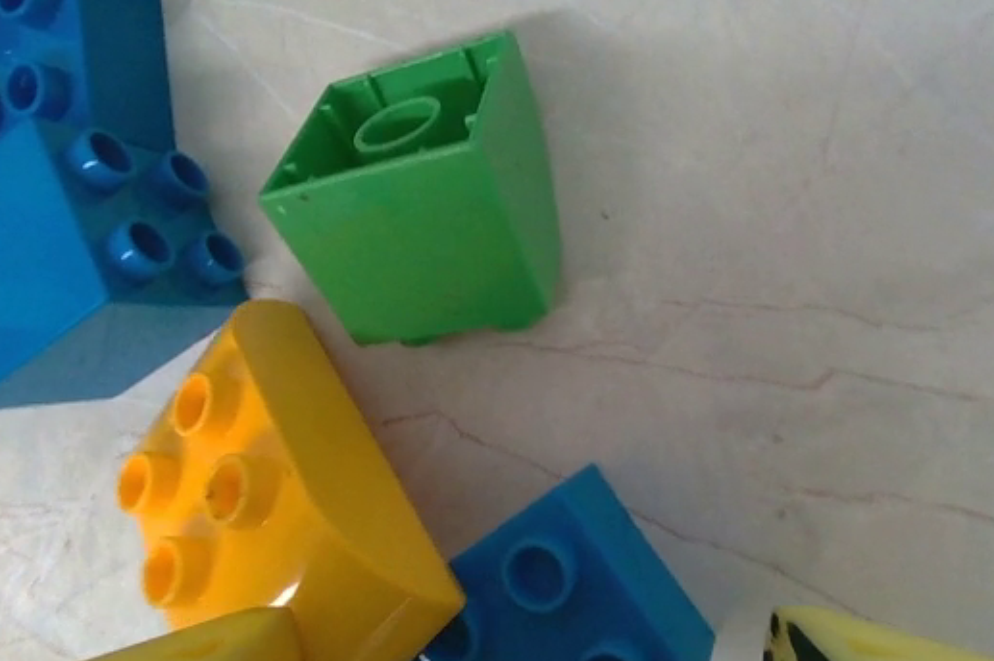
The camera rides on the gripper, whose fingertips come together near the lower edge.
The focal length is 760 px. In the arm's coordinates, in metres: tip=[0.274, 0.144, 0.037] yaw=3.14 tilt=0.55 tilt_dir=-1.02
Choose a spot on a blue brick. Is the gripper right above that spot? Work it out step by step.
Blue brick: at (568, 610)
Where the gripper would land: (548, 627)
Error right in the picture ≈ 0.003 m
Error up in the picture ≈ 0.003 m
Picture right, in the arm's axes = (cos(yaw), sin(yaw)) = (cos(3.14), sin(3.14)) = (-1.000, 0.002)
Picture up, in the arm's axes = (-sin(yaw), cos(yaw)) = (-0.002, -1.000)
Move = error right × picture right + error up × picture up = 0.003 × (-1.000, 0.002) + 0.003 × (-0.002, -1.000) = (-0.003, -0.003) m
Goal = tip + move = (0.274, 0.144) + (-0.003, -0.003) = (0.271, 0.141) m
Distance to move = √((-0.003)² + (-0.003)²) = 0.004 m
Lined up (within 0.02 m)? 0.004 < 0.02, so yes
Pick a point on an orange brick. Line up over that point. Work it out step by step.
Orange brick: at (279, 475)
Where the gripper would land: (548, 627)
Error right in the picture ≈ -0.032 m
Error up in the picture ≈ 0.021 m
Picture right, in the arm's axes = (cos(yaw), sin(yaw)) = (cos(3.14), sin(3.14)) = (-1.000, 0.002)
Picture up, in the arm's axes = (-sin(yaw), cos(yaw)) = (-0.002, -1.000)
Move = error right × picture right + error up × picture up = -0.032 × (-1.000, 0.002) + 0.021 × (-0.002, -1.000) = (0.032, -0.021) m
Goal = tip + move = (0.274, 0.144) + (0.032, -0.021) = (0.306, 0.123) m
Distance to move = √(0.032² + (-0.021)²) = 0.038 m
Lined up before the move (within 0.02 m)? 0.038 ≥ 0.02, so no
